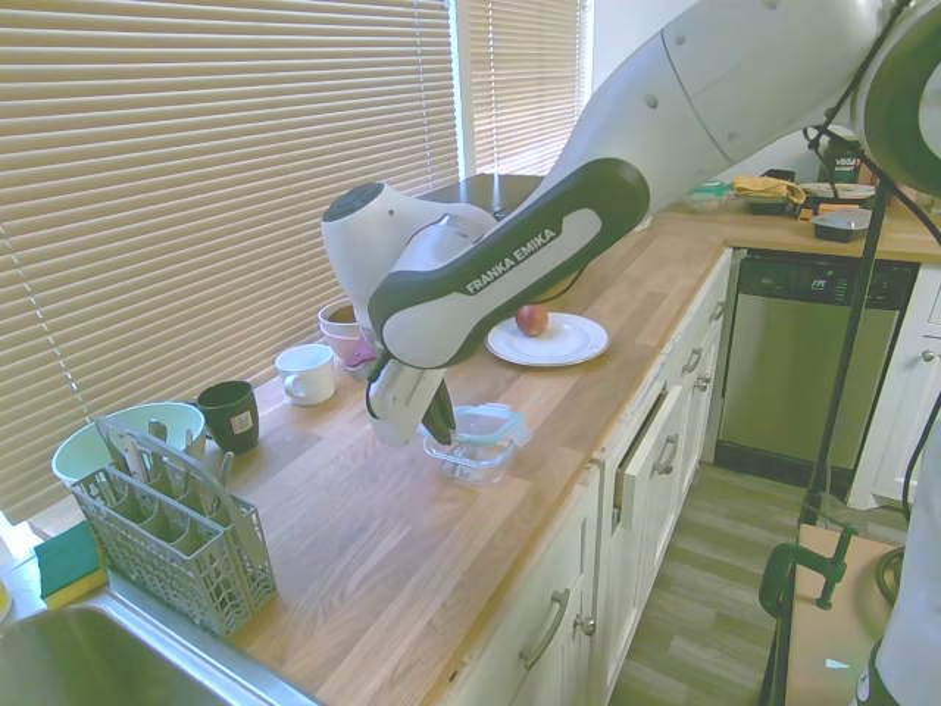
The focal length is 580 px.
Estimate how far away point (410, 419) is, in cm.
64.7
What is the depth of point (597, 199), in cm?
39.6
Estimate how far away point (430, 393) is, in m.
0.685
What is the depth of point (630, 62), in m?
0.404
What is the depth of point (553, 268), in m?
0.432
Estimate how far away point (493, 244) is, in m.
0.430
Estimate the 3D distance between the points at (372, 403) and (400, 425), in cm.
4.4
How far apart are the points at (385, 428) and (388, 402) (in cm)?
3.7
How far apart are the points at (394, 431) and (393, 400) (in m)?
0.037
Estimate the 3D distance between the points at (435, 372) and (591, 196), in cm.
35.2
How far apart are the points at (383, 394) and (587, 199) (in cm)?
31.1
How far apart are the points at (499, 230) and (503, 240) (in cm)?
1.2
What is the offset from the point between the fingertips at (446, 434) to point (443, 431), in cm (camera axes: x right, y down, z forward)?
-0.3, -0.7, -2.4
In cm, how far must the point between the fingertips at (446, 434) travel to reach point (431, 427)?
3.3
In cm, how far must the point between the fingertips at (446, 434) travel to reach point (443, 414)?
4.8
